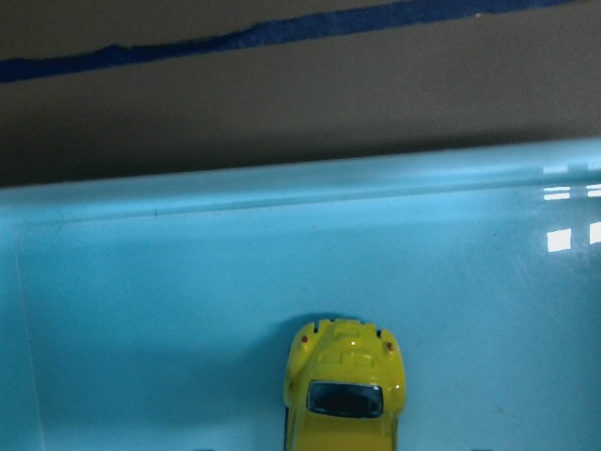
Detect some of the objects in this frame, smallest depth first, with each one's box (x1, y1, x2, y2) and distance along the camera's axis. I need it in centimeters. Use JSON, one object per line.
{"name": "yellow toy car", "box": [284, 319, 406, 451], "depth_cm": 15.7}
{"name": "blue plastic tray", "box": [0, 140, 601, 451], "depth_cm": 19.4}

